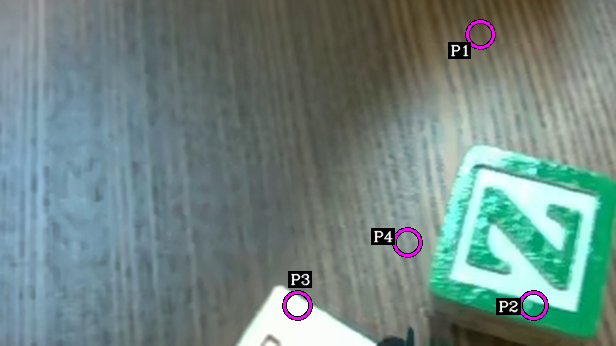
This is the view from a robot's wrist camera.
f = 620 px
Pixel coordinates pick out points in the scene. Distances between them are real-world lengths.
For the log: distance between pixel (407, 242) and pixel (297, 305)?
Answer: 1.5 in
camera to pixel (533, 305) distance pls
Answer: 4.0 in
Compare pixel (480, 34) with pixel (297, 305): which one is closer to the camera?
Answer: pixel (297, 305)
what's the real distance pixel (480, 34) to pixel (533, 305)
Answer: 3.2 in
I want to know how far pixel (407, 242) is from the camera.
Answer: 5.5 in
